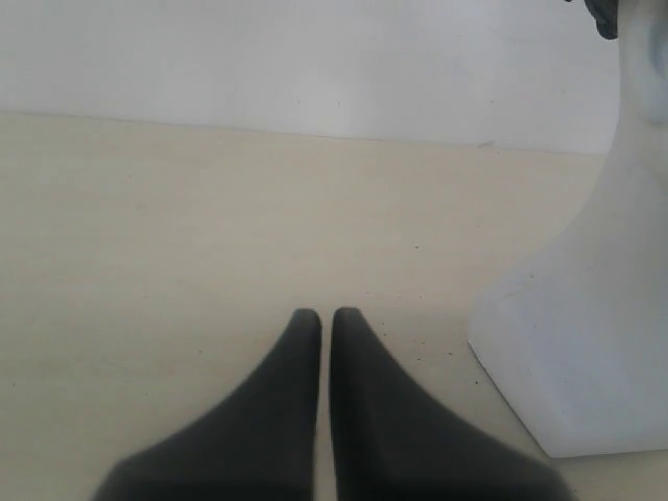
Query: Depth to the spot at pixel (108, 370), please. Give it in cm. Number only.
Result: 32.4
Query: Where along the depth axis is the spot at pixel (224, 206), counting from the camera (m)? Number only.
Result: 0.499
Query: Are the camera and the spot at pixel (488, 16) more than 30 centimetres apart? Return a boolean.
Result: True
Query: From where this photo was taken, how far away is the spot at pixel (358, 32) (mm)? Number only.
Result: 605
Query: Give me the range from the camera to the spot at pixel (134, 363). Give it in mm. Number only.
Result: 330
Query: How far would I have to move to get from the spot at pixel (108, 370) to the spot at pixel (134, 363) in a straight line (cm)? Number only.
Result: 1.5
